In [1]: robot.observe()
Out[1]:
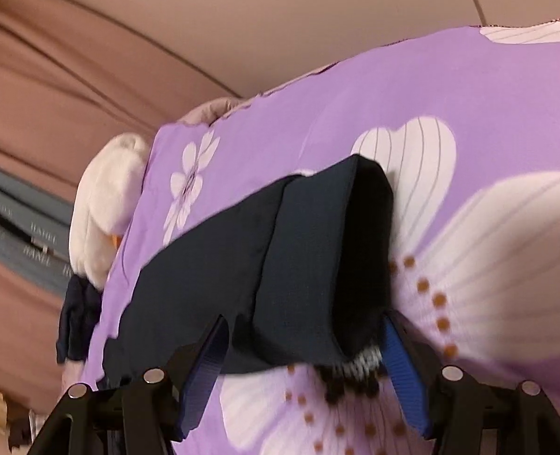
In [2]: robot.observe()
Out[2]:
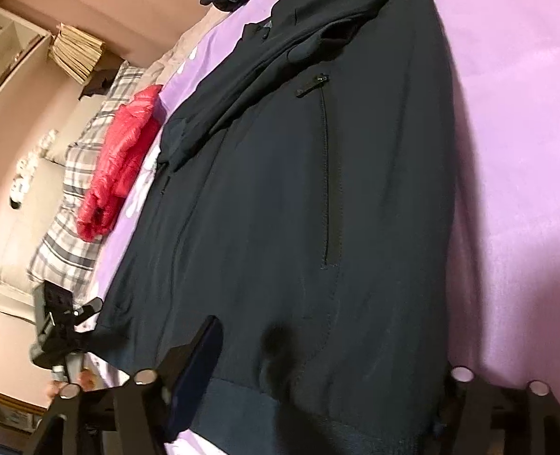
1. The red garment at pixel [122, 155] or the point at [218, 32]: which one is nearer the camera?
the point at [218, 32]
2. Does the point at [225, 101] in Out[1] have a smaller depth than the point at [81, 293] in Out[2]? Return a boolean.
true
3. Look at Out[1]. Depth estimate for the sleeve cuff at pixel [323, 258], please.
110 millimeters
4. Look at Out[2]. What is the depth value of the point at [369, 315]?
106 millimeters
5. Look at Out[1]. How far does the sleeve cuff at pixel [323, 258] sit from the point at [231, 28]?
1094 millimeters
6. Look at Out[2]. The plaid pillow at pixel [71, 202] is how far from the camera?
993 millimeters
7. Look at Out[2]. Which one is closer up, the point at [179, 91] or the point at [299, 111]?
the point at [299, 111]
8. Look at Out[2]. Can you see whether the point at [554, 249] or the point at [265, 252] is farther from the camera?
the point at [265, 252]
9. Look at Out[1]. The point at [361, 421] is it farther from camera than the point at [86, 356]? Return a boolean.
false
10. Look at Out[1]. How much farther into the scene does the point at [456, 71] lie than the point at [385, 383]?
34 millimeters
